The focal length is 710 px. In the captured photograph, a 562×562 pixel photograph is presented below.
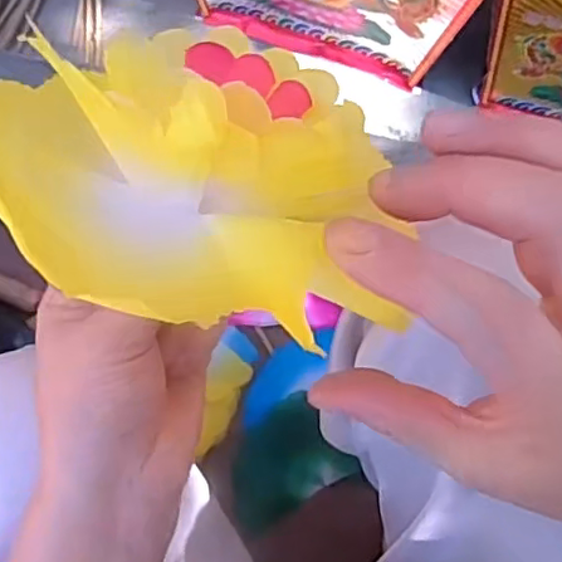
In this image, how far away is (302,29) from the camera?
71.3 centimetres

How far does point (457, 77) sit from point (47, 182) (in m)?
0.55

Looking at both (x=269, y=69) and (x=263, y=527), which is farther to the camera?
(x=263, y=527)

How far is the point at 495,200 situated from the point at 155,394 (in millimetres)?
145

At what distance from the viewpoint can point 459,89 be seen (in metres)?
0.70

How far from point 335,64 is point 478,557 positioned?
0.51 meters

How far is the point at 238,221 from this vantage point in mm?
236

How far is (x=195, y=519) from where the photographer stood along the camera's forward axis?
0.41 metres

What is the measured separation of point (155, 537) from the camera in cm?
27.0

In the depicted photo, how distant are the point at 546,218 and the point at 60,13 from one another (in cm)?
67.6

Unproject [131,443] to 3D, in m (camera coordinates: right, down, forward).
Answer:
(-0.053, 0.057, 0.251)

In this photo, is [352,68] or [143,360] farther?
[352,68]

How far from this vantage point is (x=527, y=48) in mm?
592

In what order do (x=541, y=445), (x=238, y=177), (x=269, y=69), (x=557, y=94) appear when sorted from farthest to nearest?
(x=557, y=94)
(x=269, y=69)
(x=238, y=177)
(x=541, y=445)

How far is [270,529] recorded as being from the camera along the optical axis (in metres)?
0.72

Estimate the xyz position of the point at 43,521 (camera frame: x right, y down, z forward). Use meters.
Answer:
(-0.085, 0.085, 0.253)

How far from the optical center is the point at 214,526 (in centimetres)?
43.0

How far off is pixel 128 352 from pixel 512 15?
0.44 m

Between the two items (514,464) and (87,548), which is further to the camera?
(87,548)

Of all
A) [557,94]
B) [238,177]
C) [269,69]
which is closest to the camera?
[238,177]

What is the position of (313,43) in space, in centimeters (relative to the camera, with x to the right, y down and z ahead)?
(3.3, -24.3, 72.1)

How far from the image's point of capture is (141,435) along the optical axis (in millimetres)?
254

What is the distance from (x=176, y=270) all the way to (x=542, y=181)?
9.8 centimetres
